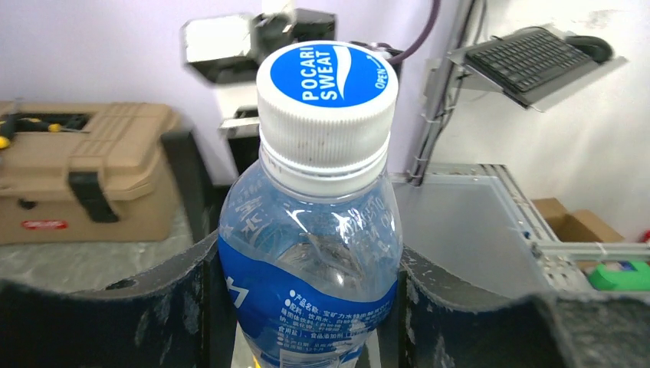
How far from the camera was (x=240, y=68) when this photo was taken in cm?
19.1

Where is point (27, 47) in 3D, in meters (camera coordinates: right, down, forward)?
(-0.577, -0.270, 0.638)

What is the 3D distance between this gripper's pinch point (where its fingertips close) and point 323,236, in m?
0.066

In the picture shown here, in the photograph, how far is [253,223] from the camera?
0.292 feet

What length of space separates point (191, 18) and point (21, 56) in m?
0.354

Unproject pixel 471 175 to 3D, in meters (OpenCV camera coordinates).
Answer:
(0.409, -0.030, 0.913)

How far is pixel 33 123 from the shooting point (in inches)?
23.57

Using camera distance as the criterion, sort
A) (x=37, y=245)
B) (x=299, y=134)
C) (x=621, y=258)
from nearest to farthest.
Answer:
(x=299, y=134) < (x=37, y=245) < (x=621, y=258)

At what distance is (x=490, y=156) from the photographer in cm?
109.0

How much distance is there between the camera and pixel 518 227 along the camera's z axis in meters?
0.780

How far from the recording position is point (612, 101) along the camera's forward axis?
40.71 inches

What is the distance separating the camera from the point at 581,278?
68.3cm

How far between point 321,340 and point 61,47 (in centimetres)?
81.4

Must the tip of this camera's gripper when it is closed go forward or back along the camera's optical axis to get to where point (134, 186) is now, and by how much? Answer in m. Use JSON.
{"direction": "forward", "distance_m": 0.400}

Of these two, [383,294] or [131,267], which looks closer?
[383,294]

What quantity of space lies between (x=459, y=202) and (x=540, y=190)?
64.6cm

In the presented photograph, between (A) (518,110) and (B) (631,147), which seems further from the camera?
(B) (631,147)

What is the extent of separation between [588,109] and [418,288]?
129.3 cm

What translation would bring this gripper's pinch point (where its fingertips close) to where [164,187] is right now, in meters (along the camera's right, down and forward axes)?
(-0.308, -0.015, 0.498)

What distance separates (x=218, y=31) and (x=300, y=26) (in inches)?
3.28

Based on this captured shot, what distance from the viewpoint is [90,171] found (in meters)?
0.533

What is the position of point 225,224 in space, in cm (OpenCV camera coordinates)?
(-2.9, 1.1, 9.6)

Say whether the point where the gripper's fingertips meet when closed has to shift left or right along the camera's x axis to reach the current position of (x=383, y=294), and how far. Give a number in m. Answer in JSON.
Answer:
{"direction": "right", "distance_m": 0.020}

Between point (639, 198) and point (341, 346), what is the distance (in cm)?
187.5

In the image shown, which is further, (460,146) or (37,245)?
(460,146)

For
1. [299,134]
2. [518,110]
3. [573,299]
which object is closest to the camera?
[573,299]

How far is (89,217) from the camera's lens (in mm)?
579
